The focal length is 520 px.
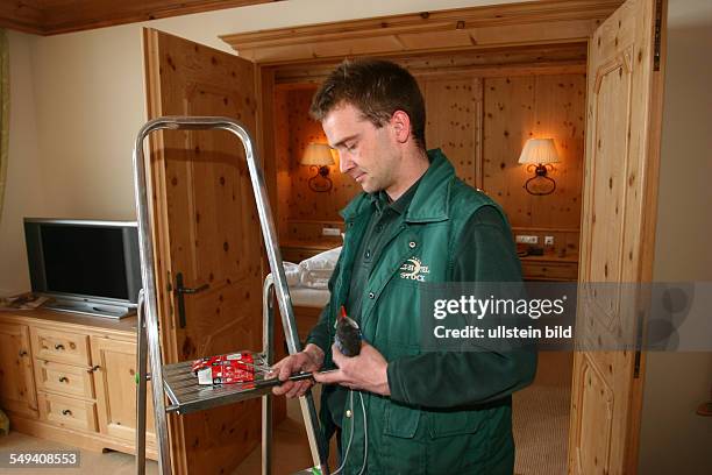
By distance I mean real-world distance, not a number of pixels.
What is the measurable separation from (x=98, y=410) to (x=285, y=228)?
362 cm

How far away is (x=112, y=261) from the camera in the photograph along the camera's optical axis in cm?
293

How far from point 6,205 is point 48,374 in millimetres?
1221

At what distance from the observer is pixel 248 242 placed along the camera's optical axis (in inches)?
110

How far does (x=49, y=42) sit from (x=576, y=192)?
15.2 ft

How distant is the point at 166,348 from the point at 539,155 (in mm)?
3980

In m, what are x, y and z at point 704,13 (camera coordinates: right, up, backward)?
(1.41, 0.91, -2.10)

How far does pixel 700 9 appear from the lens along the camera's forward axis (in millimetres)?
2104

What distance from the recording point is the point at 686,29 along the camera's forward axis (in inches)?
83.8

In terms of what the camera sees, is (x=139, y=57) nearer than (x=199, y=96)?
No

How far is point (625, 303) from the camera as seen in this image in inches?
68.2

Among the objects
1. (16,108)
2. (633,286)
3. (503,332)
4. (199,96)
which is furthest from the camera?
(16,108)

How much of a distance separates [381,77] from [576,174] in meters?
4.48

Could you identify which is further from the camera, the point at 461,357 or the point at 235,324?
the point at 235,324

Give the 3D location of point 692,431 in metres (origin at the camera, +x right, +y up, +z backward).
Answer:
(1.50, -0.86, -2.31)

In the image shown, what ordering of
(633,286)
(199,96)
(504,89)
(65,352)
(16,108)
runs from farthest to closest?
(504,89), (16,108), (65,352), (199,96), (633,286)

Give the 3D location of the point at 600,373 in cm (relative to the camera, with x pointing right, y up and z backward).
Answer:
(95, -53, -202)

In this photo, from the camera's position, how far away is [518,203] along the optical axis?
5.36 metres

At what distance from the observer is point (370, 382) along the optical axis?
3.63ft

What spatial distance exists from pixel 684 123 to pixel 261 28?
2.11 m

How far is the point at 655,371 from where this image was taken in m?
2.32

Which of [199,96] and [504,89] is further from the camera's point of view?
[504,89]

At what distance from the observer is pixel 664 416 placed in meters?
2.33
